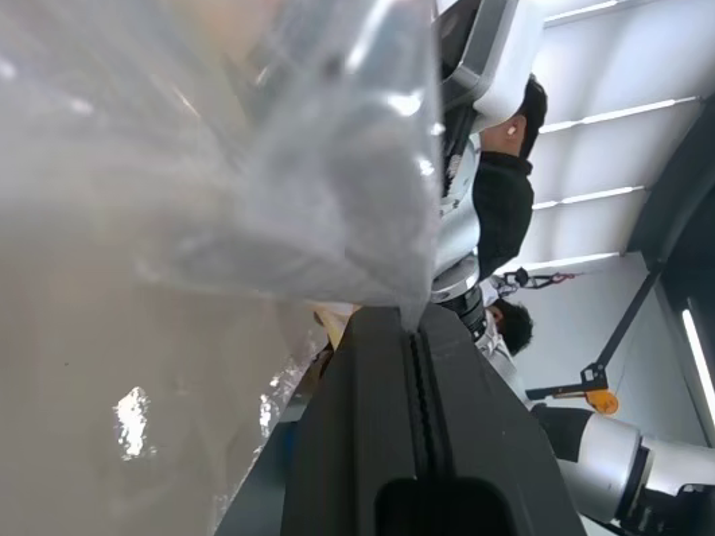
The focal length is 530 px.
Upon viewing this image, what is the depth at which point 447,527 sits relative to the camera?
0.203ft

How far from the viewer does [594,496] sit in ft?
1.140

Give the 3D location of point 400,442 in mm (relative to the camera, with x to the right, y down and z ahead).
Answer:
(5, 20, 63)

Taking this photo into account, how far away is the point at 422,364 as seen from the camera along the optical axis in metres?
0.074

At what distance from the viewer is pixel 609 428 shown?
36.7 cm

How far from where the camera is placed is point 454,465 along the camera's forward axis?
61 millimetres

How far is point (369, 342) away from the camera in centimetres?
7.6

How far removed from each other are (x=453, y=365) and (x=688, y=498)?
1.154 ft

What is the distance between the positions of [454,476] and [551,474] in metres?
0.013

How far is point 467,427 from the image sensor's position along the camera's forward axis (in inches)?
2.54

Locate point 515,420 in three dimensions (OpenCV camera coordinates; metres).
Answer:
(0.020, 0.019, 0.068)

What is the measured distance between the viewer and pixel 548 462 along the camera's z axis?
0.065 metres

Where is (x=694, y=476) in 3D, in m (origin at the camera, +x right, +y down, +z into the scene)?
(0.213, 0.132, 0.340)

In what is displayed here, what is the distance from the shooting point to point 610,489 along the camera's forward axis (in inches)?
13.60
